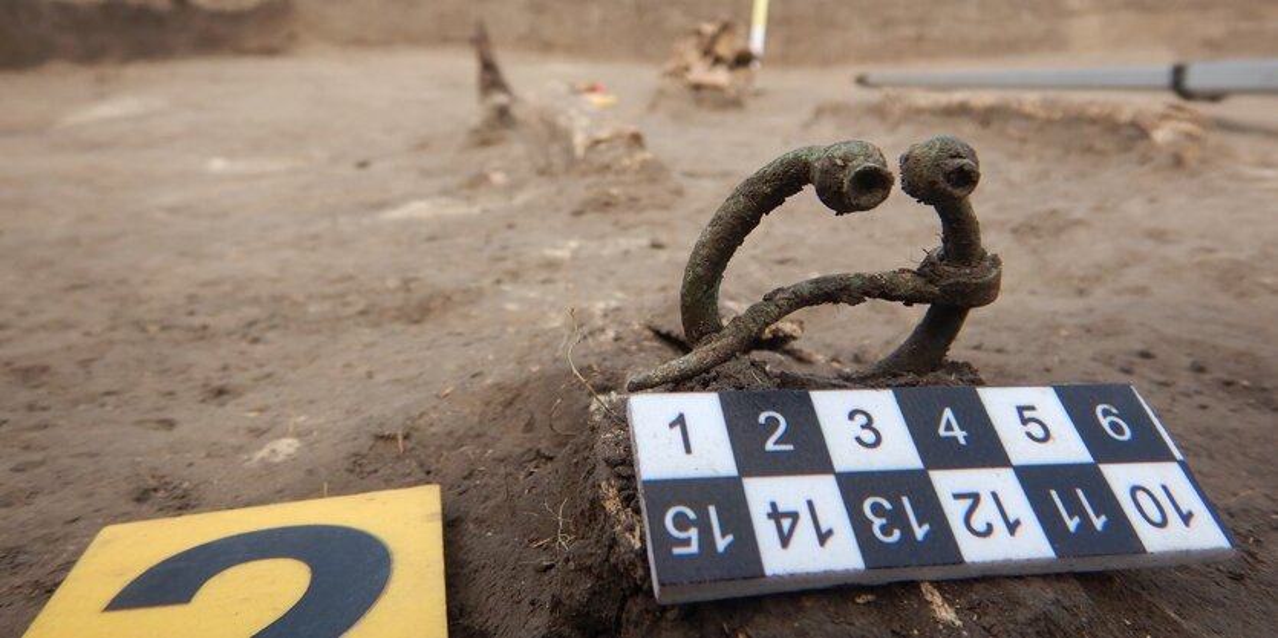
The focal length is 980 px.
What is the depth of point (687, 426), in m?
0.11
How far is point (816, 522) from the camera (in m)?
0.10
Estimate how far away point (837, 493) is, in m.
0.10
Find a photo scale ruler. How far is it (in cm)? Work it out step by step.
Pixel: (909, 487)
Endpoints: (639, 487), (1199, 487)
Apparent span = 1199 − 639 = 560 px
Real span ≈ 6.1 cm
Distance = focal length × real span ÷ apparent span = 980 × 6.1 ÷ 560 = 10.7 cm
